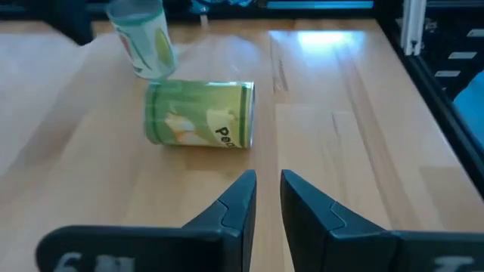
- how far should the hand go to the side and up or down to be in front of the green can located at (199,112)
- 1.9 inches left and 0.2 inches up, then it's aligned.
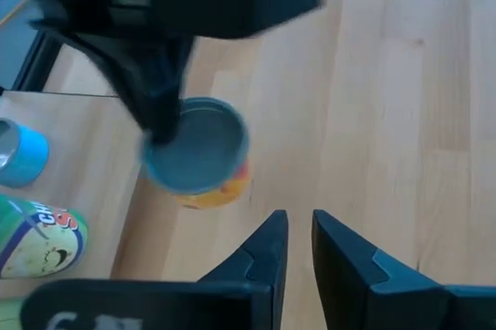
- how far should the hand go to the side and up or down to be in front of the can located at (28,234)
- 7.5 inches left and 2.5 inches down, then it's aligned.
